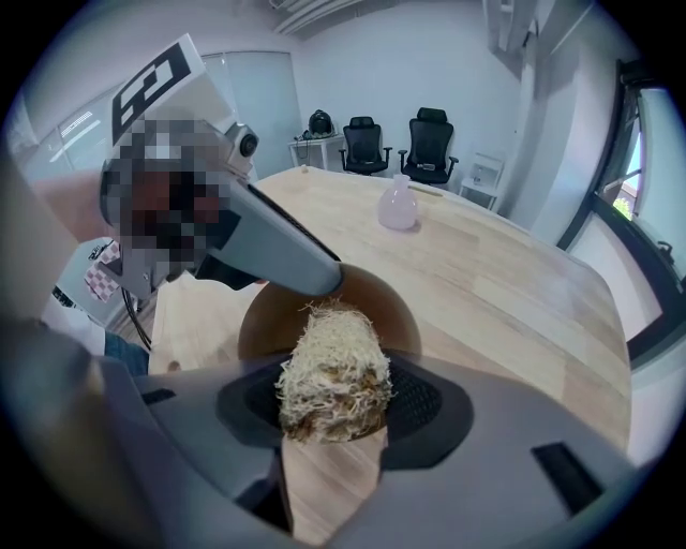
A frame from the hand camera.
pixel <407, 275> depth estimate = 215 millimetres
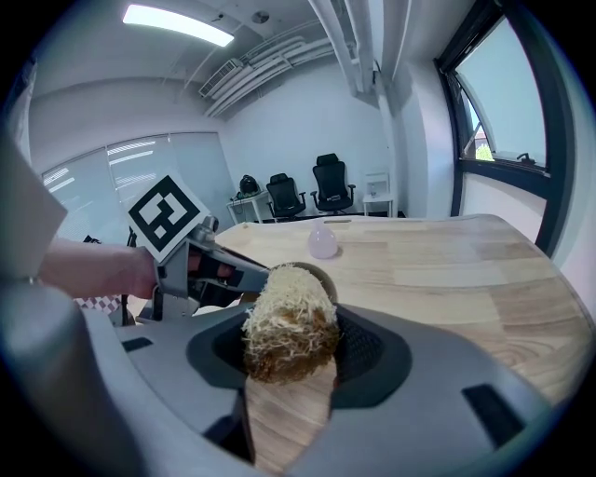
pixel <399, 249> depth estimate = 299 millimetres
